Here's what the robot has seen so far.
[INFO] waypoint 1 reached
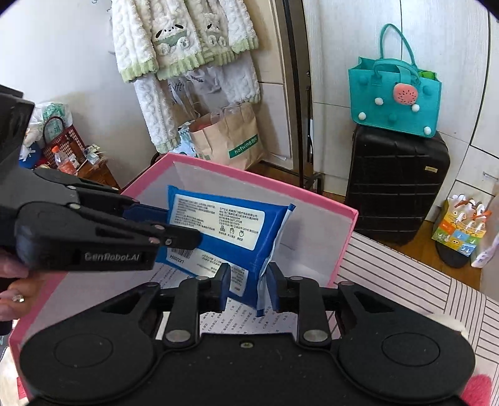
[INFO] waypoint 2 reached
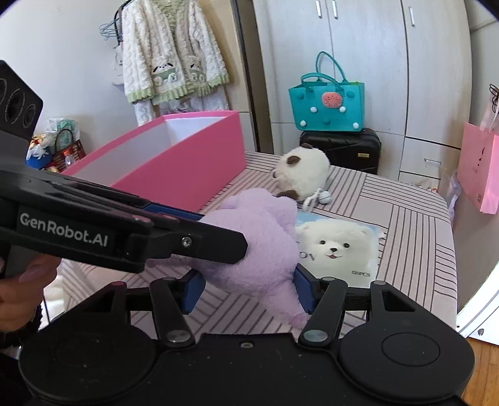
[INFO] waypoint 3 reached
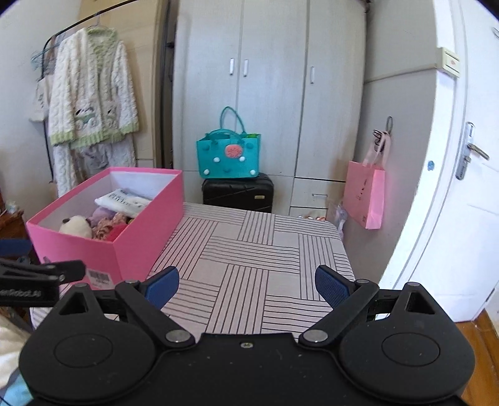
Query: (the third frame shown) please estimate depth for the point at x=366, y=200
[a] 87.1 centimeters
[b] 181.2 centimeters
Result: a
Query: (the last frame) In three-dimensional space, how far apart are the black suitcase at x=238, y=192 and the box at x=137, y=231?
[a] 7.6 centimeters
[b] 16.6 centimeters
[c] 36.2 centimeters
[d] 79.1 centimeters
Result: d
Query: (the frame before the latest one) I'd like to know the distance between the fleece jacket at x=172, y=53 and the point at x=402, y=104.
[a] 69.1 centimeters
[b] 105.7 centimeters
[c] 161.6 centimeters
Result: b
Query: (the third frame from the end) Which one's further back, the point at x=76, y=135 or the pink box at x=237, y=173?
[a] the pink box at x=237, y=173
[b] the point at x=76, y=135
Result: b
